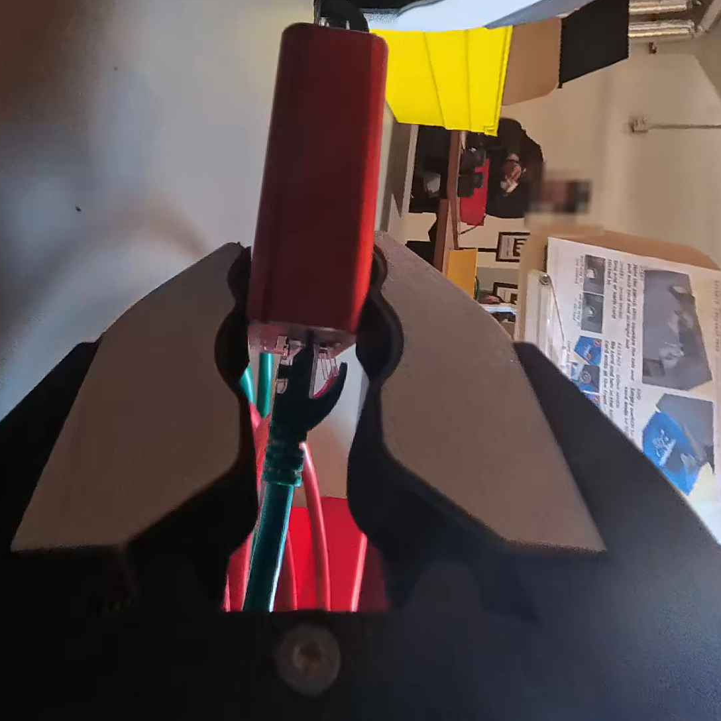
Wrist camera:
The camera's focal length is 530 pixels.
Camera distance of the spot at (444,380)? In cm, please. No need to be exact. Its depth is about 9 cm.
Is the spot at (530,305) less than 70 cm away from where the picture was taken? yes
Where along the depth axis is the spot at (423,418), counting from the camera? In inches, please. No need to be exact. Its depth is about 3 in.
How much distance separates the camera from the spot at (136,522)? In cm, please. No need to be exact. Around 7 cm.
